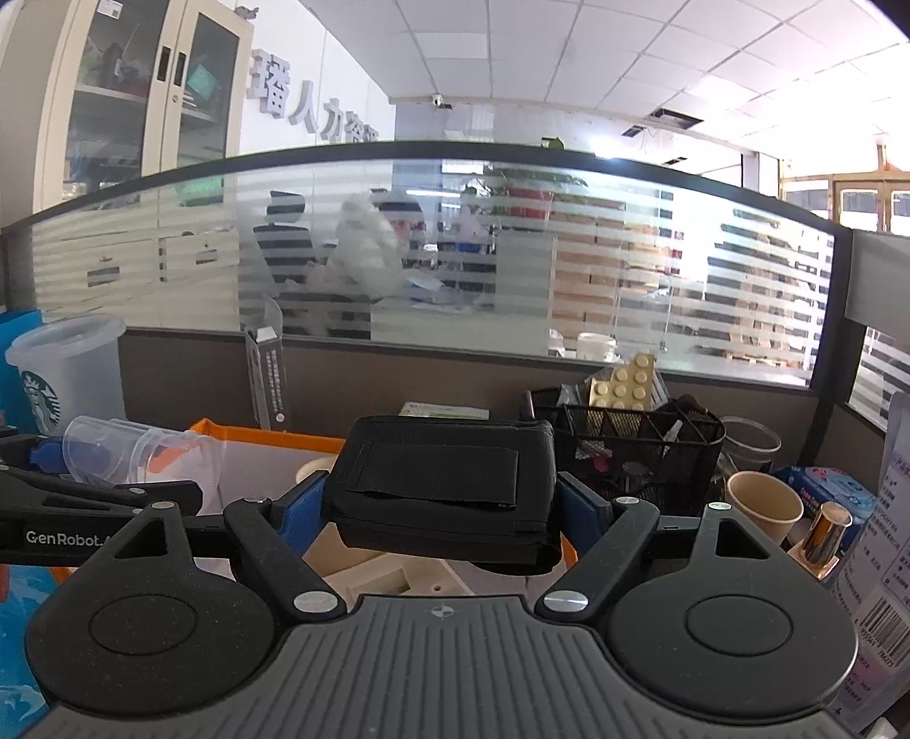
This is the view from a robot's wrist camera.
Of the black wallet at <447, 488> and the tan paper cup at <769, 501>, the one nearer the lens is the black wallet.
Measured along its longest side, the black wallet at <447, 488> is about 68 millimeters.
